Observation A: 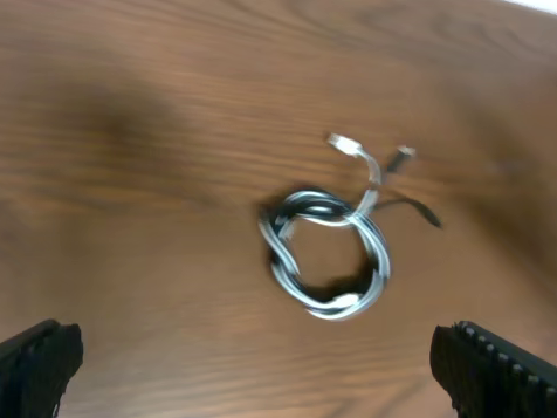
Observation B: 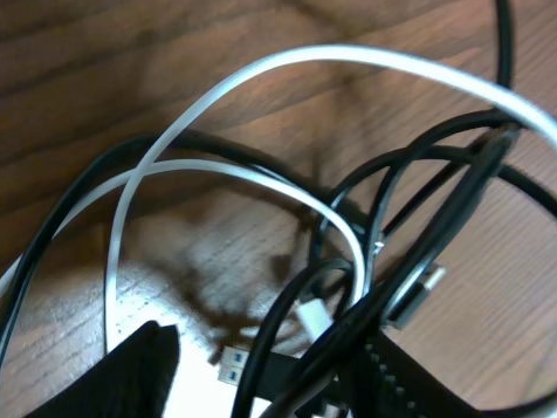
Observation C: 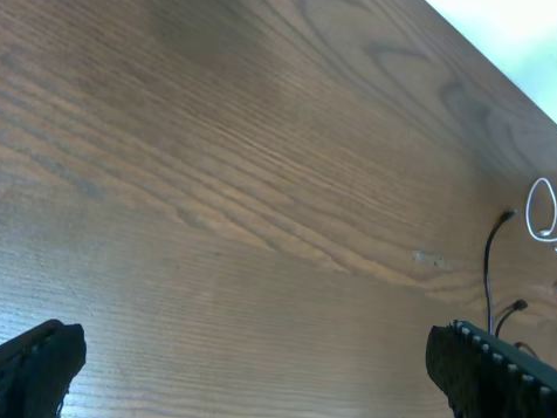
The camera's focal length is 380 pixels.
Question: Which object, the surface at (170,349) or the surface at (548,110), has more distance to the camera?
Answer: the surface at (548,110)

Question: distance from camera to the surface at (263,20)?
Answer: 35.3 centimetres

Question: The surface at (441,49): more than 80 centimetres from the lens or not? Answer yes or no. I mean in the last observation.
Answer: no

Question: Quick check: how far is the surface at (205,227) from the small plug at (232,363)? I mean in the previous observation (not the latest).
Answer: 5.1 centimetres

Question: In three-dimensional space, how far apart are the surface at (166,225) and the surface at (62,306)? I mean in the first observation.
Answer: 9.6 centimetres

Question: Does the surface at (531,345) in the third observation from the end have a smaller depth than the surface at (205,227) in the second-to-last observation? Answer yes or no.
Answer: no

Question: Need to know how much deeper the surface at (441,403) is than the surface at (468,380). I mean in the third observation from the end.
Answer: 28.6 centimetres

